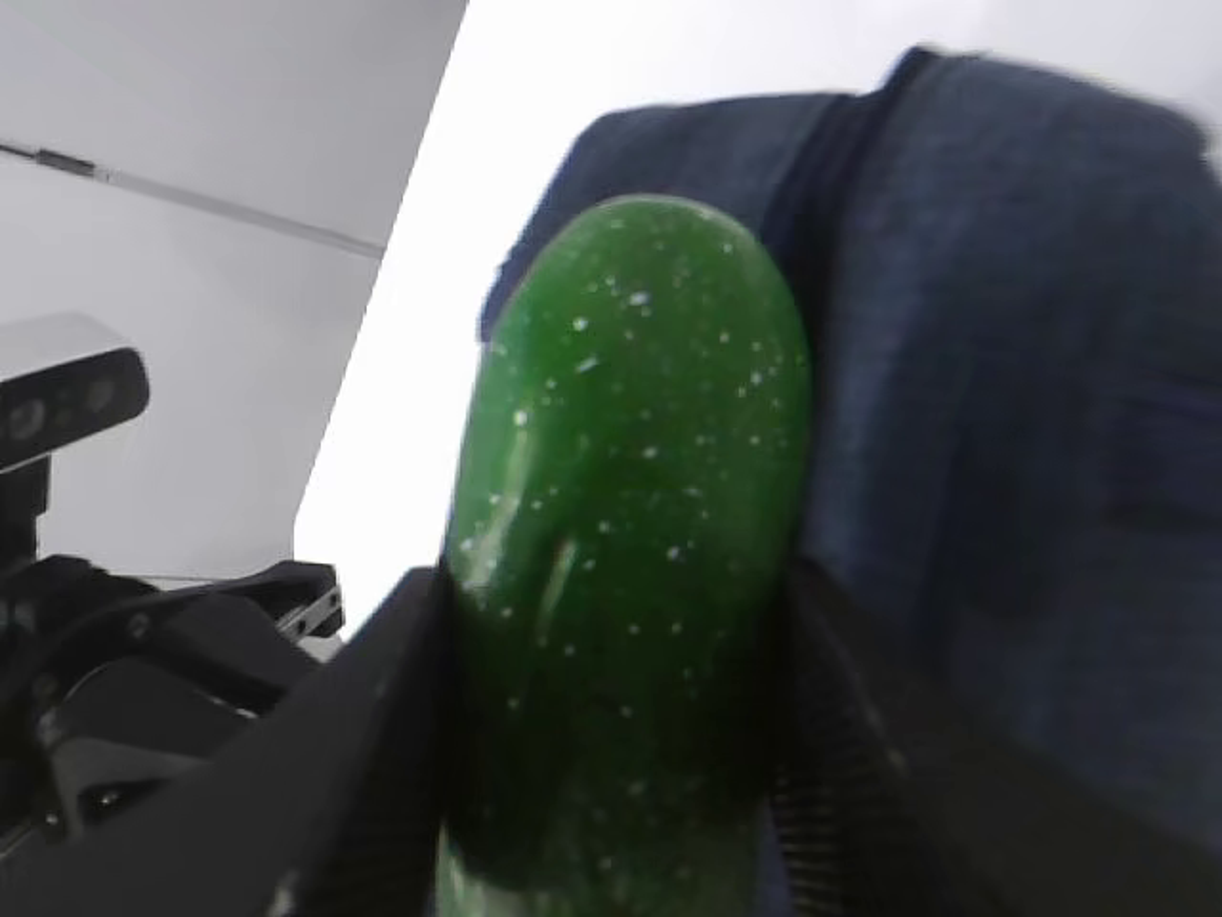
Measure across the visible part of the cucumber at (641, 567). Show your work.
True size ≈ 3.8 cm
Edges: (445, 543), (776, 584)
Size in the image = √((776 - 445)² + (584 - 543)²) = 334 px
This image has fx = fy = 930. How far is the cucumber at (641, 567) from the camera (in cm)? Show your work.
Distance from the camera = focal length × true size / size in the image = 930 × 3.8 / 334 = 10.6 cm
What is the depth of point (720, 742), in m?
0.102
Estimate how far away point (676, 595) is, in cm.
9.8
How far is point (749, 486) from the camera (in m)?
0.100
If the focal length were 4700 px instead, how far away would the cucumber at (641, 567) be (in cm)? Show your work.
Distance from the camera = focal length × true size / size in the image = 4700 × 3.8 / 334 = 53.5 cm
